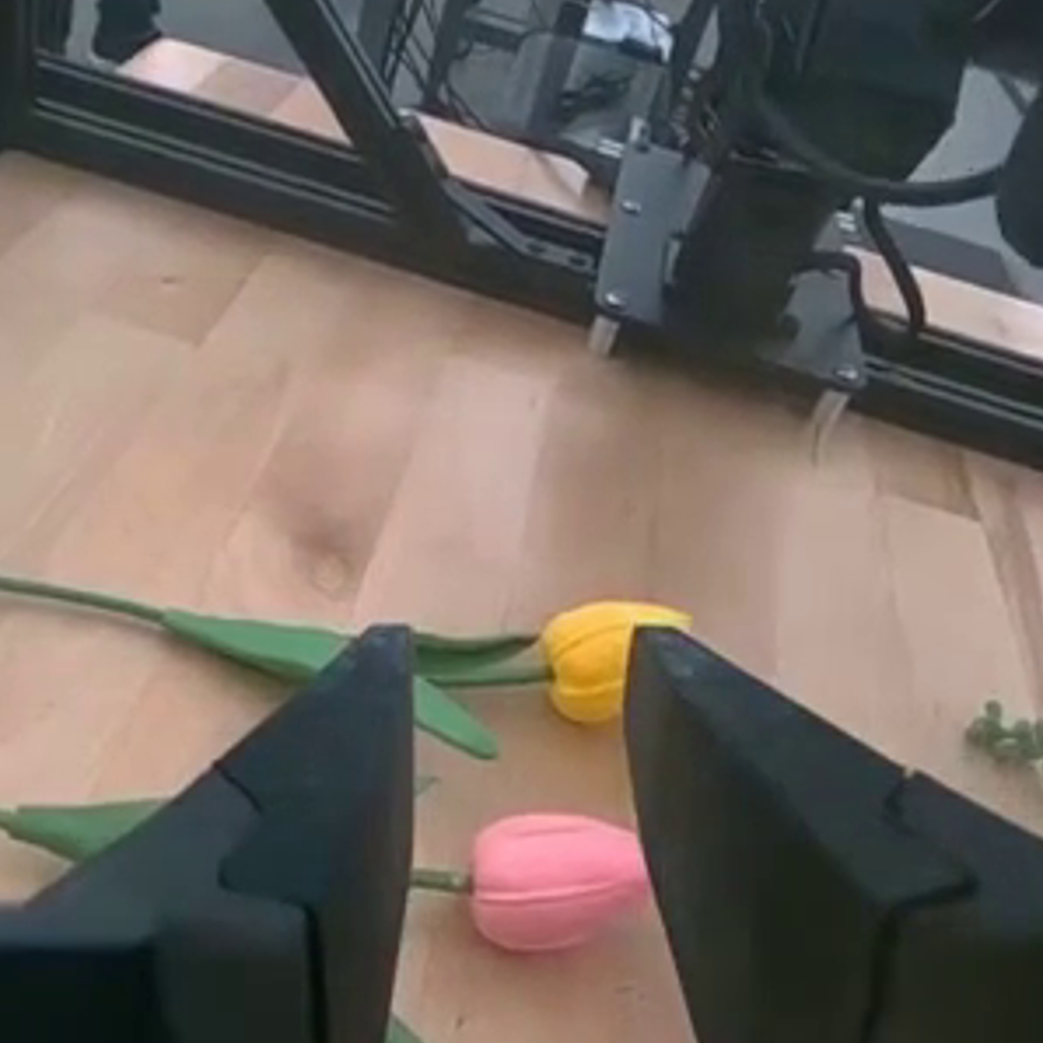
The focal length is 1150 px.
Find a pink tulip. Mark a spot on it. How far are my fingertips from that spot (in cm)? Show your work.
Where the fingertips would meet: pixel (522, 710), depth ≈ 10.9 cm
Pink tulip: pixel (558, 880), depth ≈ 27.2 cm
Ahead = object depth − fingertip depth = 27.2 − 10.9 = 16.3 cm
Right of the fingertips ≈ 2.4 cm
Down from the fingertips ≈ 6.8 cm
Total distance = √(ahead² + right² + down²) = √(16.3² + 2.4² + 6.8²) = 17.8 cm
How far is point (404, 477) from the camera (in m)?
0.414
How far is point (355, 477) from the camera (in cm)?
40.8
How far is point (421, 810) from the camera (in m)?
0.306
